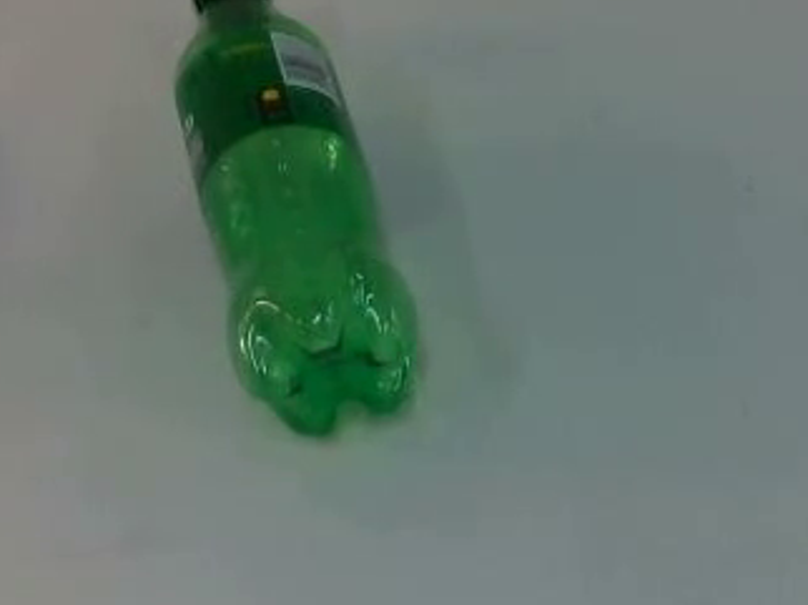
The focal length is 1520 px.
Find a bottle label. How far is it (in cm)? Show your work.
Pixel: (259, 79)
Edges: (182, 118), (332, 75)
Size in the image = √((332 − 182)² + (118 − 75)²) = 156 px
Real size ≈ 5.5 cm
Distance = focal length × real size / size in the image = 1520 × 5.5 / 156 = 53.6 cm
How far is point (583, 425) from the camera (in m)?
0.515
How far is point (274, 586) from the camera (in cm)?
47.8
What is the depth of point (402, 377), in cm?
50.3
